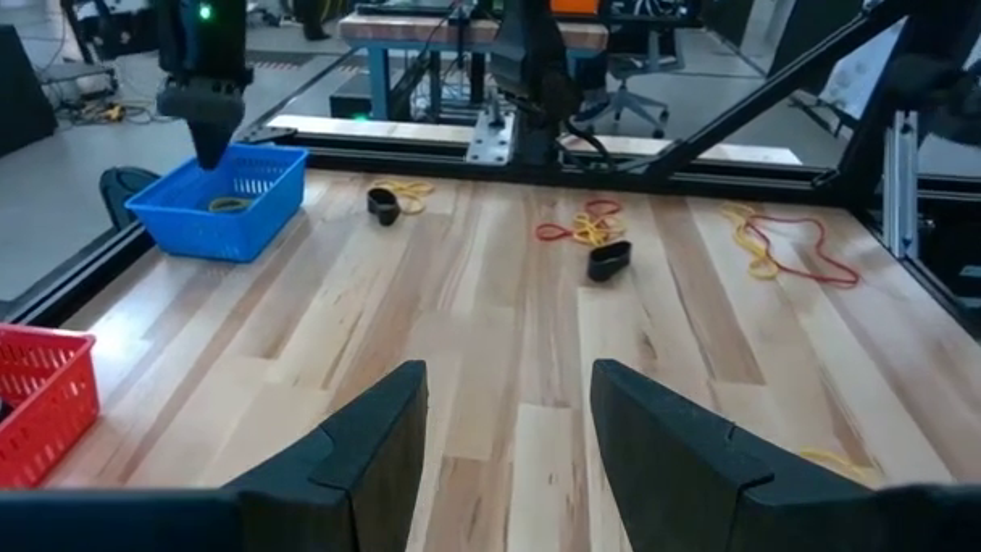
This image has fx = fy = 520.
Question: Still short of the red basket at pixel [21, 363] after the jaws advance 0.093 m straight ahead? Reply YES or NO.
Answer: YES

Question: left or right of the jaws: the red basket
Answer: left

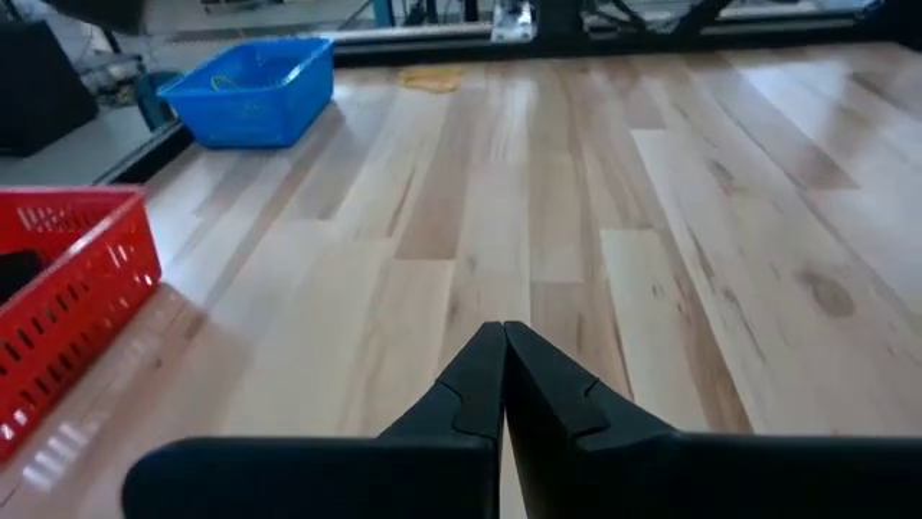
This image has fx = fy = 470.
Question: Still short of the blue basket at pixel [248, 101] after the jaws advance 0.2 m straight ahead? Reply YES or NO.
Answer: YES

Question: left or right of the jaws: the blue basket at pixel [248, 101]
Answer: left

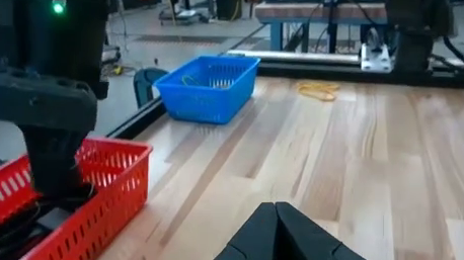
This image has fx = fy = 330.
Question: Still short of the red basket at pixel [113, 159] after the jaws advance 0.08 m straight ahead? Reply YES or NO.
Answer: YES

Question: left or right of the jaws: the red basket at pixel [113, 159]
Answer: left

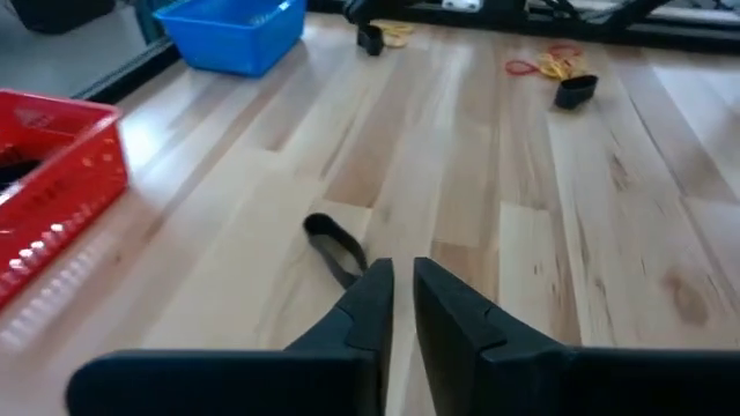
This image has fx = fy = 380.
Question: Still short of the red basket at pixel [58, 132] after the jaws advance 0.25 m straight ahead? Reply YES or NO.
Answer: NO

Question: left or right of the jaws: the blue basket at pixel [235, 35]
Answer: left

